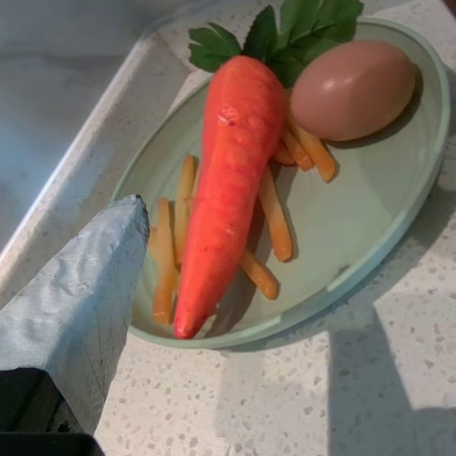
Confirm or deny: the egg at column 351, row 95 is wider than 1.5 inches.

yes

